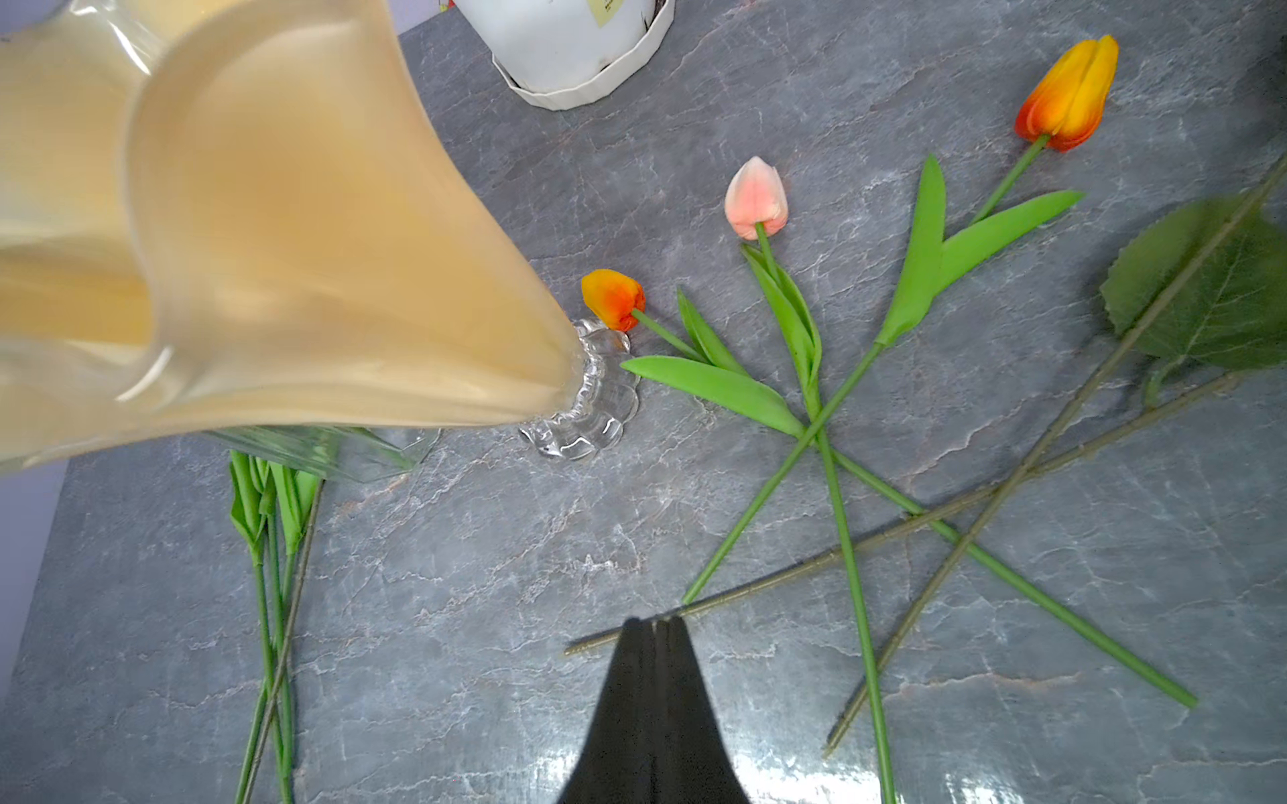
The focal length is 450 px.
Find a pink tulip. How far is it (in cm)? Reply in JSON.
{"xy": [757, 193], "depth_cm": 25.8}
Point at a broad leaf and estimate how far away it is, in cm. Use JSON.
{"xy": [730, 389], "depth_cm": 24.9}
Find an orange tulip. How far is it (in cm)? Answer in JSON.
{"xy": [1061, 112], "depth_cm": 21.7}
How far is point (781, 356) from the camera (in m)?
0.26
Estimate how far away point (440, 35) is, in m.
0.46
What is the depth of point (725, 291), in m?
0.28
